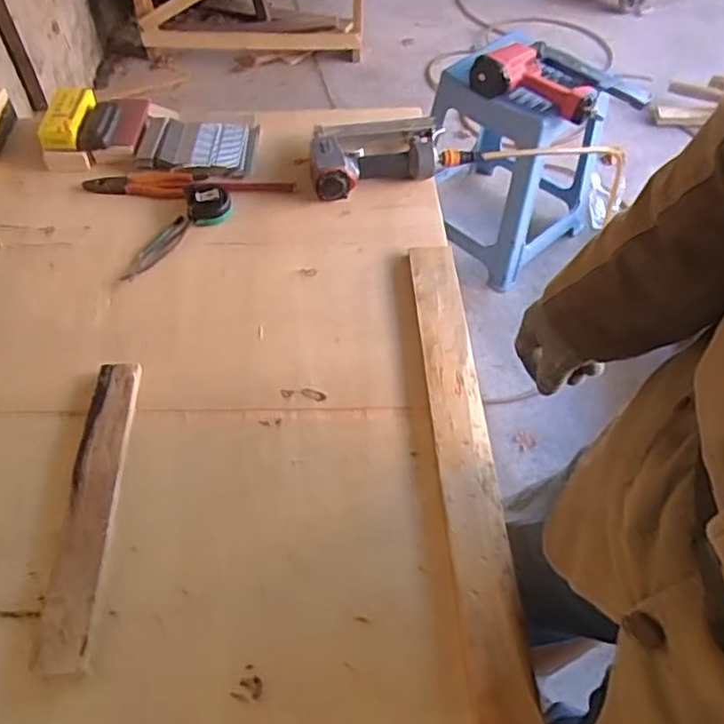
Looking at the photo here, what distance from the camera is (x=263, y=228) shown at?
94.3cm

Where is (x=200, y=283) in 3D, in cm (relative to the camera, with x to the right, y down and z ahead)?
(-22.4, -10.8, 86.8)

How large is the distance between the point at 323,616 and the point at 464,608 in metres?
0.137

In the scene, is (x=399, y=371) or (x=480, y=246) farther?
(x=480, y=246)

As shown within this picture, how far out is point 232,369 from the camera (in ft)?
2.633

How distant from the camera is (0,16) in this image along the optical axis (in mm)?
1449

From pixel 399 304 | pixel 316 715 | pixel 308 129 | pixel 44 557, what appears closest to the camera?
pixel 316 715

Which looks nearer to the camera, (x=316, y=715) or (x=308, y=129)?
(x=316, y=715)

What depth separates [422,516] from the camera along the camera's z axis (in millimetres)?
685

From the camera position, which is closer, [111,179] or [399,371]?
[399,371]

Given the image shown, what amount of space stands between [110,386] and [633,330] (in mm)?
575

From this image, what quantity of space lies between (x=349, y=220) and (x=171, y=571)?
0.556 metres

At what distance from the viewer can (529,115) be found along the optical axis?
4.539 ft

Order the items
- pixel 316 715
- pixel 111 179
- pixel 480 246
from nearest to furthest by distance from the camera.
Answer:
pixel 316 715 < pixel 111 179 < pixel 480 246

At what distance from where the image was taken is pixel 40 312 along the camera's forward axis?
83.6 centimetres

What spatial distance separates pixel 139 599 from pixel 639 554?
480 mm

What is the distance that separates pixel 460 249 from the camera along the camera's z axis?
5.373ft

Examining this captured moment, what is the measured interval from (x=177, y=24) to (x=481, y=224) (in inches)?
46.84

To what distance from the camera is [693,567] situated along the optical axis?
0.342 m

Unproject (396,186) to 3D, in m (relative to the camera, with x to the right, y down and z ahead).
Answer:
(0.052, -0.274, 0.997)

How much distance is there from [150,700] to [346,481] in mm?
285

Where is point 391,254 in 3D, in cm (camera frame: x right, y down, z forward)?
(4.0, -15.5, 91.9)

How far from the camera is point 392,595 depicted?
0.638m
